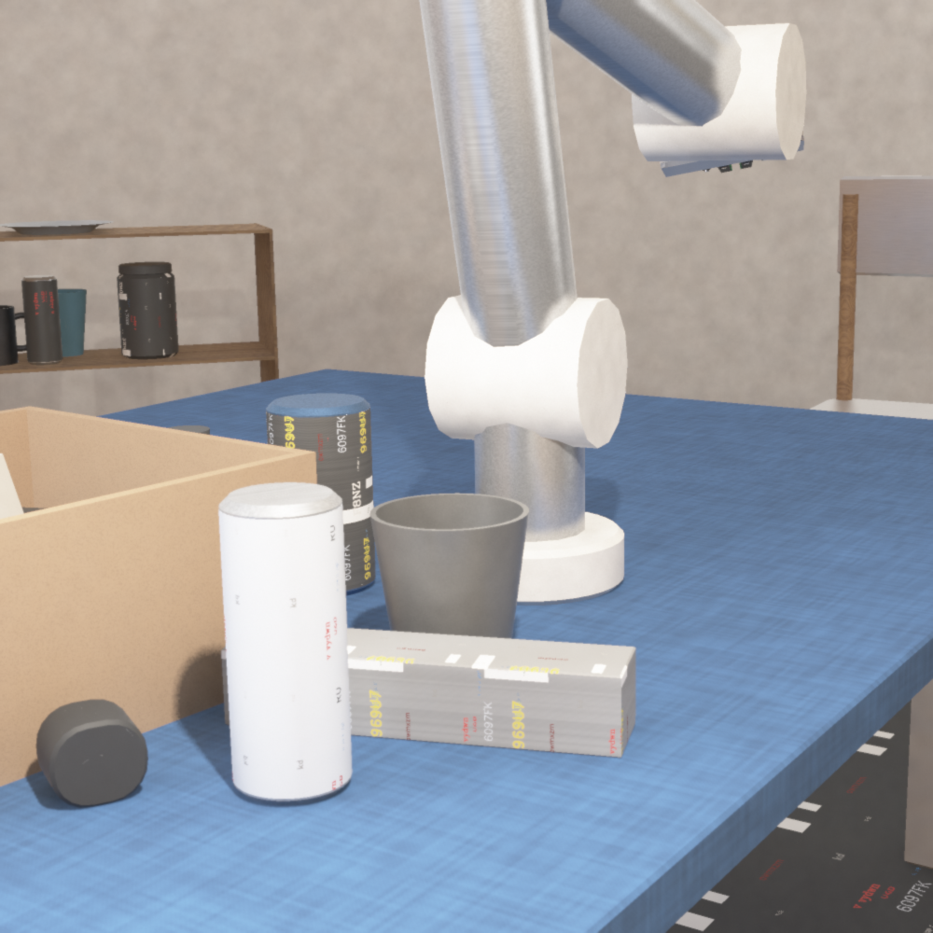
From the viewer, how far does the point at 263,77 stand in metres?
3.69

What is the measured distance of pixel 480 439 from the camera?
38.20 inches

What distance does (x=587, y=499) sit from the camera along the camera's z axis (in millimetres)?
1228

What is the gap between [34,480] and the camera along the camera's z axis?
0.98 meters

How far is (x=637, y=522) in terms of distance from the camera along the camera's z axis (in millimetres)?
1153

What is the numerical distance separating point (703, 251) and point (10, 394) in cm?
180.1

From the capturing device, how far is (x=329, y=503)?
654 millimetres

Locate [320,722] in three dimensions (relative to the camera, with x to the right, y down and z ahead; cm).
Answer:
(-6.3, 11.0, 66.2)

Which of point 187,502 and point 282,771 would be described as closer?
point 282,771

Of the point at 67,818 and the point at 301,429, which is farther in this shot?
the point at 301,429

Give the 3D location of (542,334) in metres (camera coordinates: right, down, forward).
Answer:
(0.046, -0.080, 0.930)

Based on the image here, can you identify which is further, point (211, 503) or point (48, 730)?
point (211, 503)

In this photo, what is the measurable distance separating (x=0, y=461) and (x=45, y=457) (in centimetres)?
18.7

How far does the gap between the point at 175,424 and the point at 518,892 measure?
107.2 centimetres

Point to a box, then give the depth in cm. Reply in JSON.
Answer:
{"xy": [489, 691], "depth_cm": 72.3}

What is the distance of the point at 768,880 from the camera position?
6.385ft

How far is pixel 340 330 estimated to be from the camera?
3.86 m

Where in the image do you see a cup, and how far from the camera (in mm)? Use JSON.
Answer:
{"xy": [451, 563], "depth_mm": 777}

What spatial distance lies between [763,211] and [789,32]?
122.53 inches
